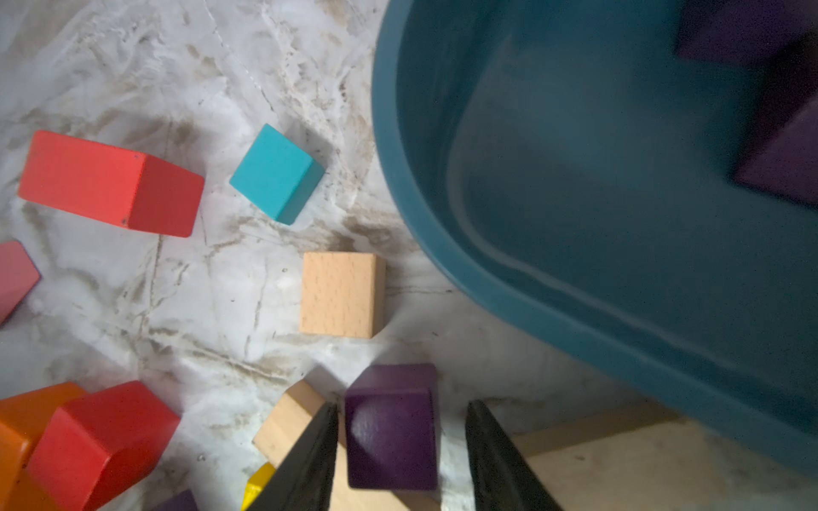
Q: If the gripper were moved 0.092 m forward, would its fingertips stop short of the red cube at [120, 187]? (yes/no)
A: No
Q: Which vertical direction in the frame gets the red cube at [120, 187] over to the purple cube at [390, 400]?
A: Down
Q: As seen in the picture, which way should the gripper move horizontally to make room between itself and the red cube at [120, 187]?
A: Right
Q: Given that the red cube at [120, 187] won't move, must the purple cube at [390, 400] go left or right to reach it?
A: Left
